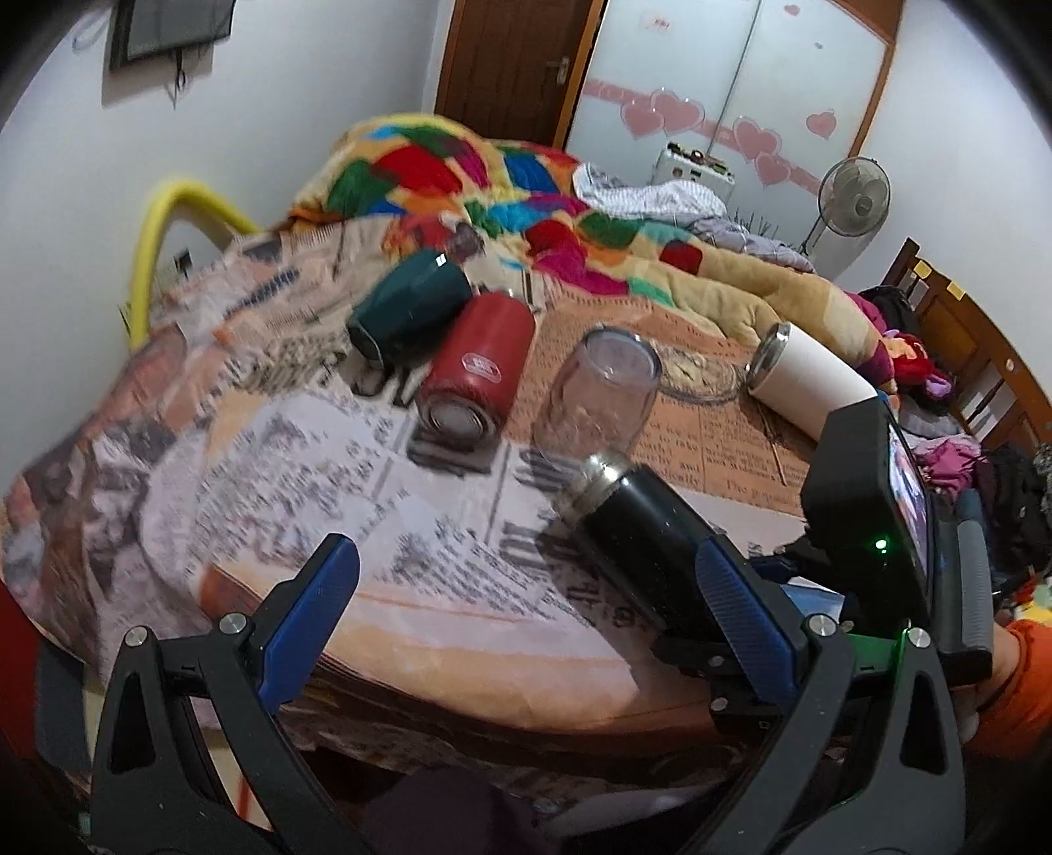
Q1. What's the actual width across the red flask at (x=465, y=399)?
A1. Just about 5.5 cm.

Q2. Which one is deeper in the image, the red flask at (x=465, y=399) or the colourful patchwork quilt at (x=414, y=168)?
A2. Farther: the colourful patchwork quilt

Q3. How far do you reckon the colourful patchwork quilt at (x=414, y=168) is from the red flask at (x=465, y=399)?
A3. ~60.6 cm

